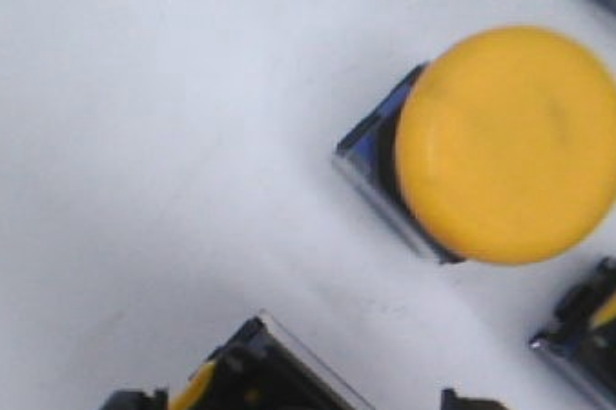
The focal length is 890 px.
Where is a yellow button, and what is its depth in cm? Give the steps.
Pixel: (514, 126)
Edges: (513, 28), (513, 263)
Size in pixels = 263 − 28 = 235 px
Physical size ≈ 3.8 cm
Depth = focal length × physical size / size in pixels = 890 × 3.8 / 235 = 14.4 cm
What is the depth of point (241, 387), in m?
0.135
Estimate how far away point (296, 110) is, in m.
0.216
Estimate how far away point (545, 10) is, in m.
0.220
